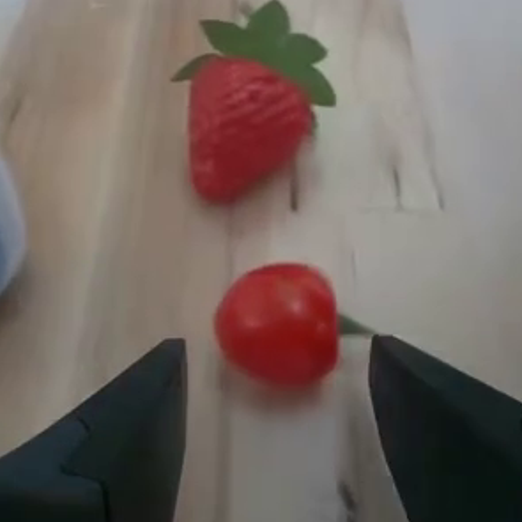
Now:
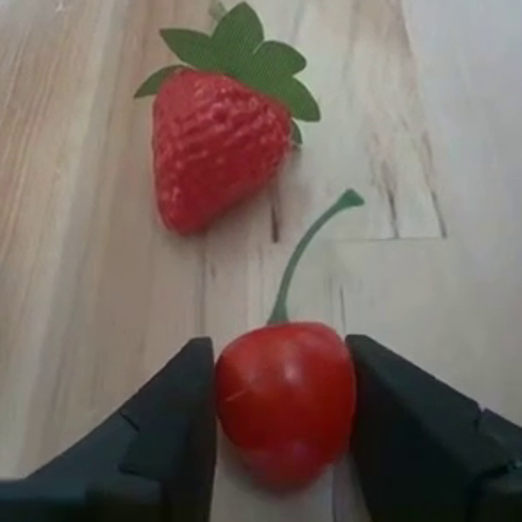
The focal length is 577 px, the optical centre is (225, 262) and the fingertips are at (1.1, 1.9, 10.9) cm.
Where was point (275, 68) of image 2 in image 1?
[298, 57]
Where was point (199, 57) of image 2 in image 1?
[233, 46]
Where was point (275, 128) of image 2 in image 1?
[298, 109]
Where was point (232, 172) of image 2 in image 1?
[260, 147]
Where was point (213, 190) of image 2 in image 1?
[242, 162]
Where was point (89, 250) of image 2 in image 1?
[129, 214]
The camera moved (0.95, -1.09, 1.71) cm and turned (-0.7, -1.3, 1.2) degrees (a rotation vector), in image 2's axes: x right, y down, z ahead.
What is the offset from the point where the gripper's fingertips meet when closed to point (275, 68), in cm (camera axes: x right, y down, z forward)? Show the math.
Same point in image 1: (298, 57)
Lens distortion: small
Corrected for the turn = (298, 57) rotated by (0.7, 1.3, -1.2) degrees = (307, 47)
Shift in x = 307 - 275 = 32 px
Pixels from centre = 307 - 225 = 82 px
Depth = (focal length × move right - pixels from centre × move ahead) / shift = (577 × 0.95 - 82 × 1.71) / 32 = (548.15 - 140.22) / 32 = 407.93 / 32 = 12.7 cm
Right of the camera = (x - centre x) × depth / focal length = (275 - 225) × 12.7 / 577 = 1.1 cm
Down from the camera = (y - centre y) × depth / focal length = (68 - 262) × 12.7 / 577 = -4.3 cm
Offset = (right, down, depth) - fingertips = (1.1, -4.3, 12.7) - (1.1, 1.9, 10.9) = (0.0, -6.2, 1.8) cm
Would the fingertips close on that exact spot? no
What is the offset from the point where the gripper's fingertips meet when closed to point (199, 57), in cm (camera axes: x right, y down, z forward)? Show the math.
Same point in image 1: (233, 46)
Lens distortion: small
Corrected for the turn = (233, 46) rotated by (0.7, 1.3, -1.2) degrees = (242, 38)
Shift in x = 242 - 199 = 43 px
Pixels from centre = 242 - 225 = 17 px
Depth = (focal length × move right - pixels from centre × move ahead) / shift = (577 × 0.95 - 17 × 1.71) / 43 = (548.15 - 29.07) / 43 = 519.08 / 43 = 12.1 cm
Right of the camera = (x - centre x) × depth / focal length = (199 - 225) × 12.1 / 577 = -0.5 cm
Down from the camera = (y - centre y) × depth / focal length = (57 - 262) × 12.1 / 577 = -4.3 cm
Offset = (right, down, depth) - fingertips = (-0.5, -4.3, 12.1) - (1.1, 1.9, 10.9) = (-1.6, -6.2, 1.2) cm
Would the fingertips close on that exact spot? no
